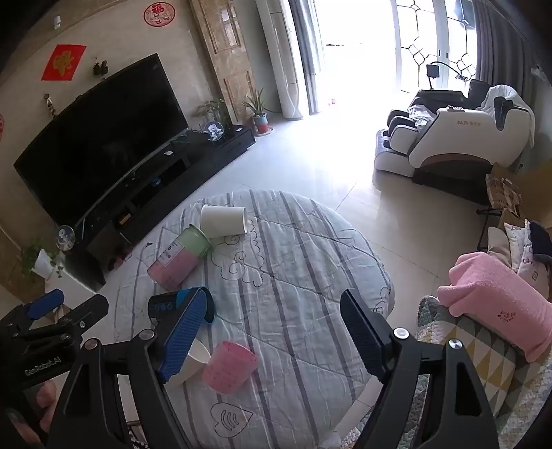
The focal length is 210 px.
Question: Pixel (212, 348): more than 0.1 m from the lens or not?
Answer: Yes

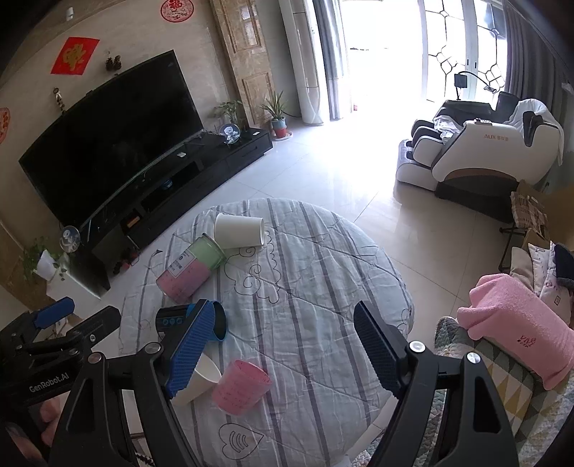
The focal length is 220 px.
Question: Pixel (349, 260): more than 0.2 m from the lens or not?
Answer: Yes

